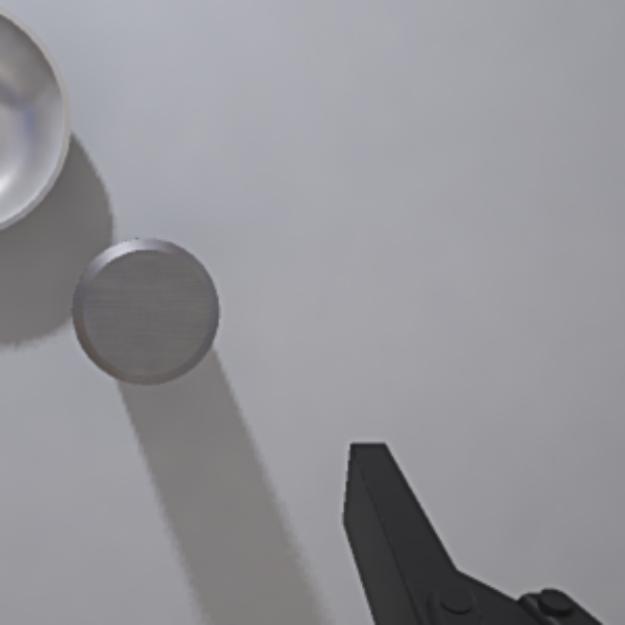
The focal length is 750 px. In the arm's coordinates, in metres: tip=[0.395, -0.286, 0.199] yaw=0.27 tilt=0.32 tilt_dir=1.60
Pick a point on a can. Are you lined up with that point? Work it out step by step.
Can: at (146, 311)
Going straight down, the gripper lands at: (128, 354)
Error right in the image: about 0.005 m
Error up in the image: about 0.031 m
Image right, in the arm's axes = (cos(yaw), sin(yaw)) = (cos(0.27), sin(0.27)) = (0.964, 0.267)
Image up, in the arm's axes = (-sin(yaw), cos(yaw)) = (-0.267, 0.964)
Move = error right * image right + error up * image up = 0.005 * (0.964, 0.267) + 0.031 * (-0.267, 0.964) = (-0.003, 0.031) m
Goal = tip + move = (0.395, -0.286) + (-0.003, 0.031) = (0.392, -0.255) m
Distance to move = sqrt((-0.003)^2 + 0.031^2) = 0.031 m
Lined up (within 0.02 m)? 0.031 >= 0.02, so no
